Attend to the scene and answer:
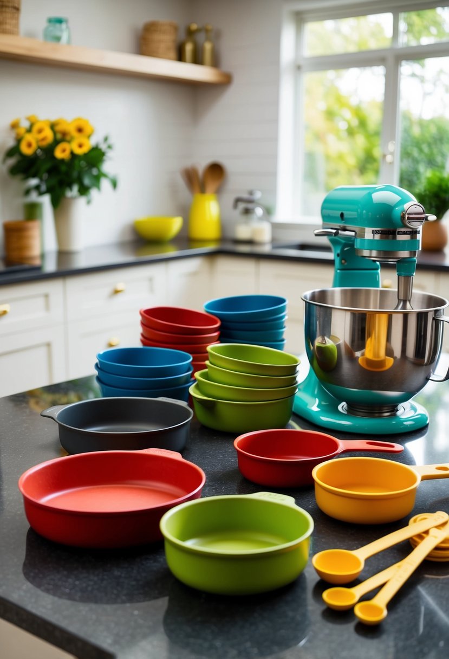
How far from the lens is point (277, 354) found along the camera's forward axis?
4.36ft

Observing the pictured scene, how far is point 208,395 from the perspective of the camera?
122 cm

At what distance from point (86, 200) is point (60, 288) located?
930 millimetres

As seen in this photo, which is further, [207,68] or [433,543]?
[207,68]

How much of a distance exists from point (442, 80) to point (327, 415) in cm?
283

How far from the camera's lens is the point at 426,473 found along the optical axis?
1.01 metres

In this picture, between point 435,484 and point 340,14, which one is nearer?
point 435,484

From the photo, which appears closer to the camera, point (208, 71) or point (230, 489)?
point (230, 489)

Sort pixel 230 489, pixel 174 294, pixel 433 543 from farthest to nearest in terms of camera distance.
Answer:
pixel 174 294, pixel 230 489, pixel 433 543

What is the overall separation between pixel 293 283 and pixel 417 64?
52.6 inches

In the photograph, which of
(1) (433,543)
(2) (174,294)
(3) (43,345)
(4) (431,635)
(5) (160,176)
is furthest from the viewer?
(5) (160,176)

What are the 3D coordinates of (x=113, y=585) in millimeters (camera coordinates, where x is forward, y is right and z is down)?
(767, -119, 273)

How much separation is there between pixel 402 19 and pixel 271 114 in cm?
82

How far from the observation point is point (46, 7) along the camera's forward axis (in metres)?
3.33

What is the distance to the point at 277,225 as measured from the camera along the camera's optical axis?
405 centimetres

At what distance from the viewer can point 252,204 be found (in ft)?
13.3

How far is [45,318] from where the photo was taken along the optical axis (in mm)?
2795

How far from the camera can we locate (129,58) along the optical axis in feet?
11.2

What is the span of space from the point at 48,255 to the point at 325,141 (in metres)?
1.70

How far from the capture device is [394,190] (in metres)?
1.27

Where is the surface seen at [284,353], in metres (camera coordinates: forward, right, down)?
(1.31, 0.11, 0.04)

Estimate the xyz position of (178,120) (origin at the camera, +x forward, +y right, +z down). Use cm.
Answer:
(420, -27, -122)

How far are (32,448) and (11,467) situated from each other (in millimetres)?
74
